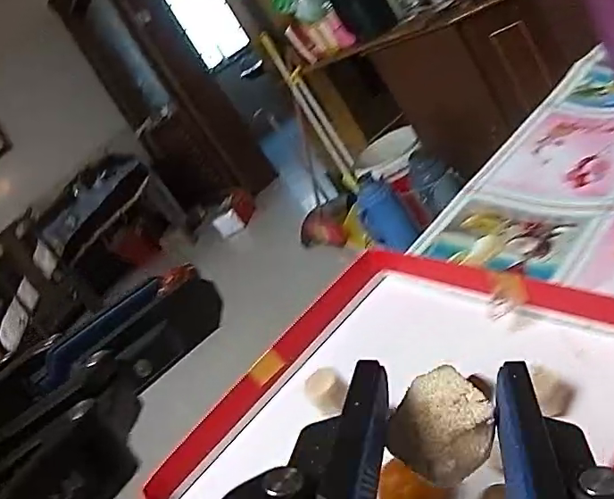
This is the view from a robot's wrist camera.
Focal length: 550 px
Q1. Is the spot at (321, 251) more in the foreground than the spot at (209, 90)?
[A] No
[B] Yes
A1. B

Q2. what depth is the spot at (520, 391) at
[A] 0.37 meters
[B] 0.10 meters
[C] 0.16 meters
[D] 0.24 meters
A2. B

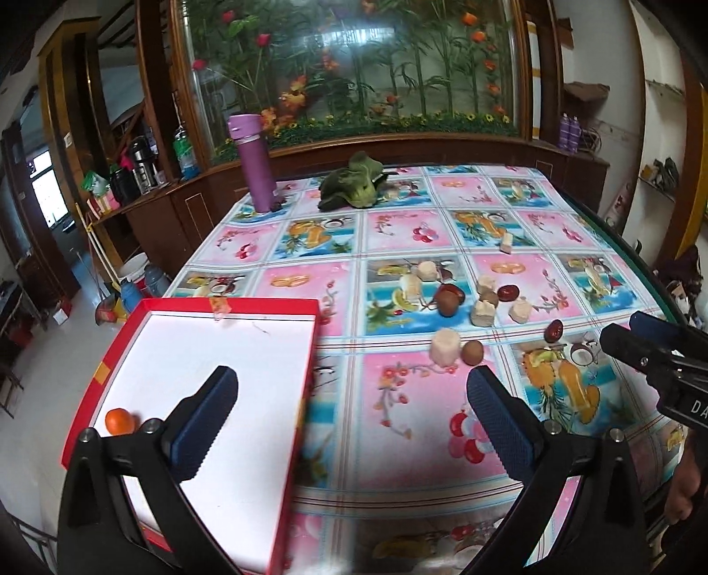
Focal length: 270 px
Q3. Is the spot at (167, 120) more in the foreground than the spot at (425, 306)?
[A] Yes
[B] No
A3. B

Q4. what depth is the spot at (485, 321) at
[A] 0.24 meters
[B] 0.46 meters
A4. A

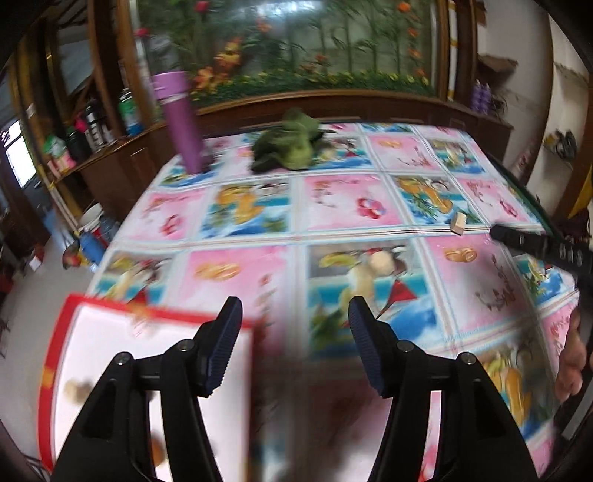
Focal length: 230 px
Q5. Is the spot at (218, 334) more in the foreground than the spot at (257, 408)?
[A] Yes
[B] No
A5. A

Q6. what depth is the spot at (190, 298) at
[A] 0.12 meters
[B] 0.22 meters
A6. B

